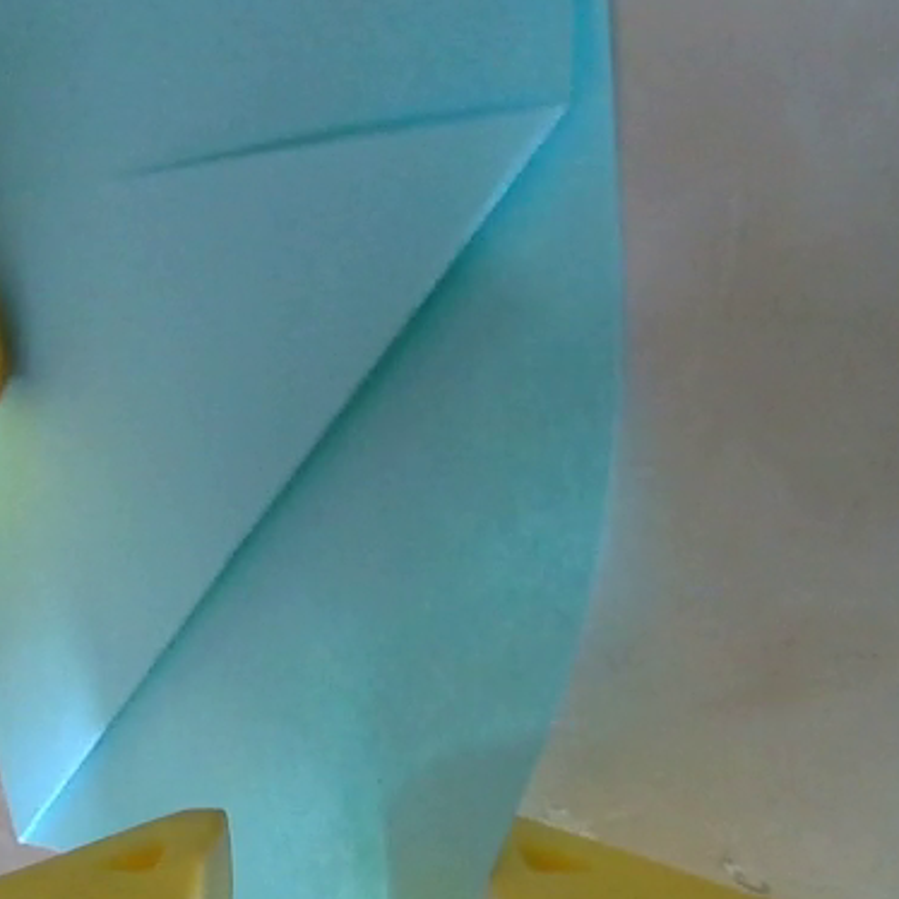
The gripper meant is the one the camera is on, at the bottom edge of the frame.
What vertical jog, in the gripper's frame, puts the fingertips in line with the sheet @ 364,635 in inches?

up: 0.6 inches

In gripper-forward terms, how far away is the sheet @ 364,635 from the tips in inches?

approximately 0.7 inches

